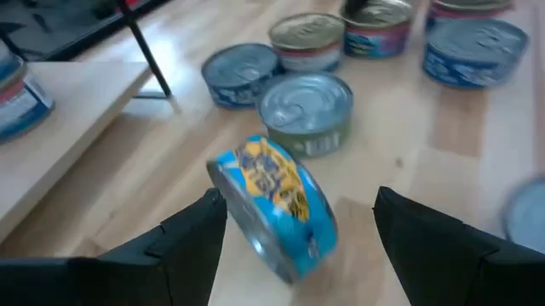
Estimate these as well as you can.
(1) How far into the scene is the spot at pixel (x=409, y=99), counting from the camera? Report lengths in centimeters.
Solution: 27.2 cm
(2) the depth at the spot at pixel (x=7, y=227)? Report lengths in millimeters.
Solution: 189 mm
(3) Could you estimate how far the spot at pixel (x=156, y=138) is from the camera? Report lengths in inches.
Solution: 11.5 in
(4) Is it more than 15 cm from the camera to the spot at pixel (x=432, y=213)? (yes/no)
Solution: no
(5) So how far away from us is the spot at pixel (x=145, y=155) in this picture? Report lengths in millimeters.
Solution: 276 mm
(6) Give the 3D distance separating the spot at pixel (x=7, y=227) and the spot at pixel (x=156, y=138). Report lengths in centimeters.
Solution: 13.6 cm
